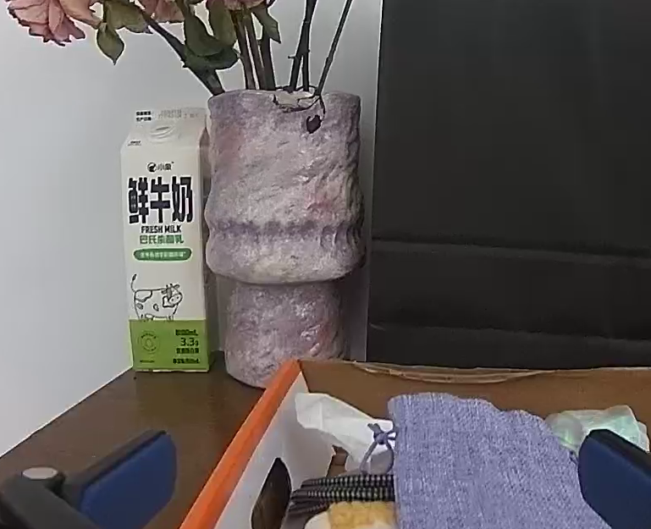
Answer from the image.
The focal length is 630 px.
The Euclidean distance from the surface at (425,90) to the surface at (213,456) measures 30.2 centimeters.
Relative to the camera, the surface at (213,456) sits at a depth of 40.7 centimeters.
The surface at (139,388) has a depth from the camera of 52.6 centimeters.
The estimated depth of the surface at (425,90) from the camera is 45.6 centimeters.
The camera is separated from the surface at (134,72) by 62.8 centimeters.
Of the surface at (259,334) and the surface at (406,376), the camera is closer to the surface at (406,376).
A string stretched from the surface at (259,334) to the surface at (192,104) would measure 25.4 centimeters.
